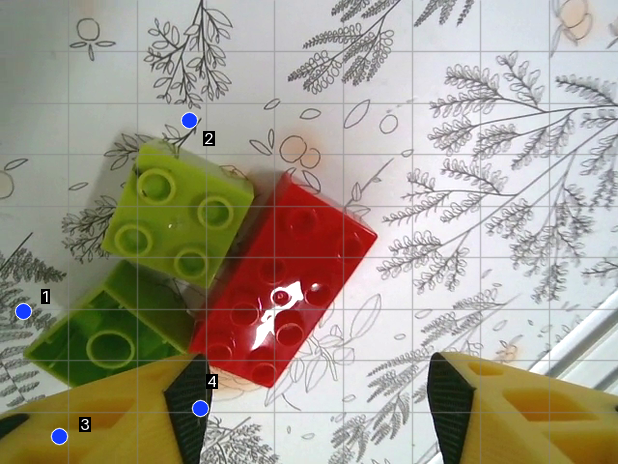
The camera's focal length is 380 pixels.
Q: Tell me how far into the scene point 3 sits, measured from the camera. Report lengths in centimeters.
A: 5.8 cm
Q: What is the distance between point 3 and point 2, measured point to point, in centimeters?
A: 8.5 cm
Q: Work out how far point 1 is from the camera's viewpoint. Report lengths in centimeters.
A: 12.2 cm
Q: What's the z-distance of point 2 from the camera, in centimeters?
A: 11.2 cm
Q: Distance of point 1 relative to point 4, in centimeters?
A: 7.9 cm
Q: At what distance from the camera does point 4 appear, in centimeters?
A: 8.7 cm
